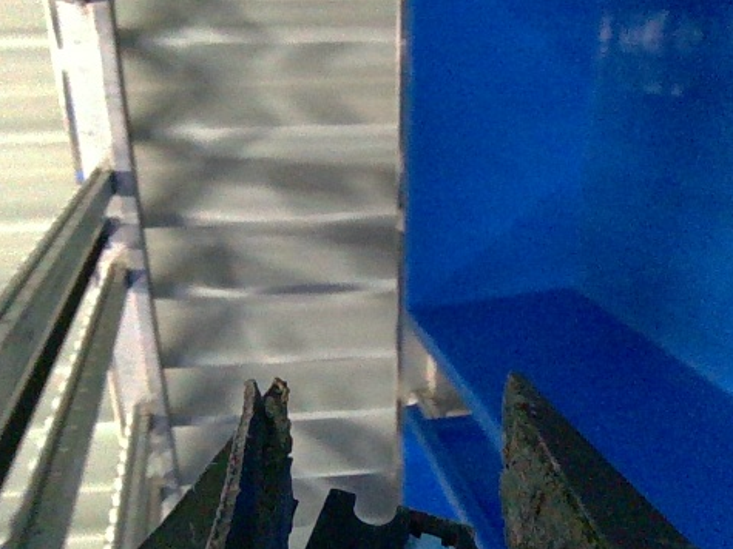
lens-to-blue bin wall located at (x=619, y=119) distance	53.0 cm
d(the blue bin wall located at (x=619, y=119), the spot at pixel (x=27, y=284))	55.2 cm
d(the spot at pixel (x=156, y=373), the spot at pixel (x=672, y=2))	114.7 cm
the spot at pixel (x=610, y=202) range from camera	55.3 cm
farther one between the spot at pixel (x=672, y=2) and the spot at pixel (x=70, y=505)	the spot at pixel (x=70, y=505)
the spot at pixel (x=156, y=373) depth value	129.2 cm
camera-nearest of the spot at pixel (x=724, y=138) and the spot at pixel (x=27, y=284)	the spot at pixel (x=724, y=138)
